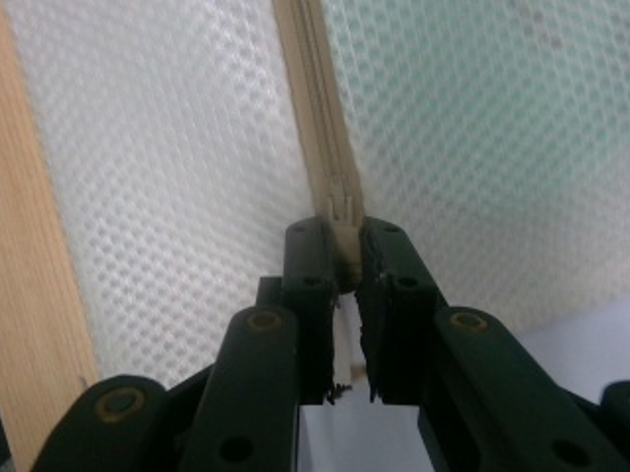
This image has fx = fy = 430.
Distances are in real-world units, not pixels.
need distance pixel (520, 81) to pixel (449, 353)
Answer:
Looks like 10.1 cm.
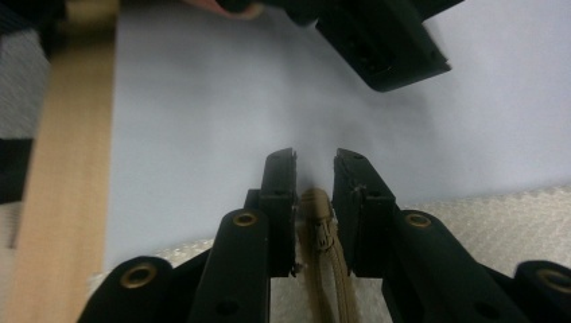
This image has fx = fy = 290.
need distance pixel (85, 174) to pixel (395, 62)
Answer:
Looks like 14.7 cm.
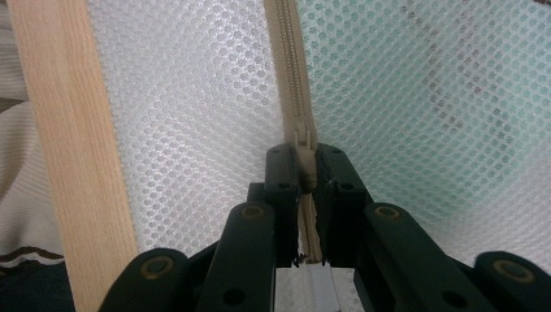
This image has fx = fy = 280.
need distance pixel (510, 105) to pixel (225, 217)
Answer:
Looks like 14.2 cm.
